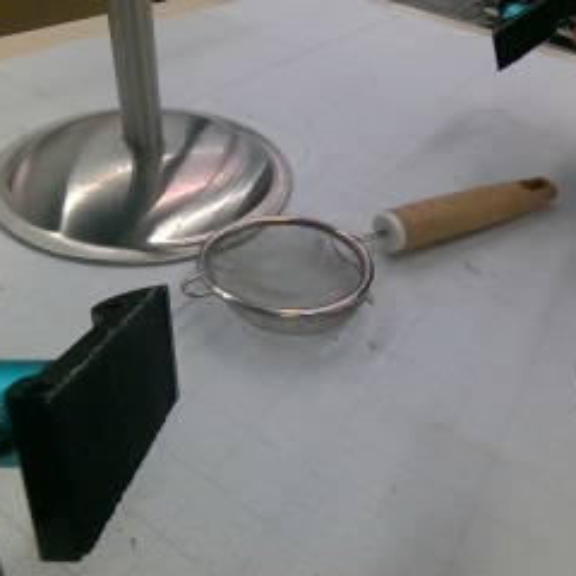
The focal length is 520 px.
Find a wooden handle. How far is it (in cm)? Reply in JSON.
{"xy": [428, 222], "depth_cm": 24.2}
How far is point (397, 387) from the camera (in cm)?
19.0
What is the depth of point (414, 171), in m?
0.310
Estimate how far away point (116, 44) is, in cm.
22.4
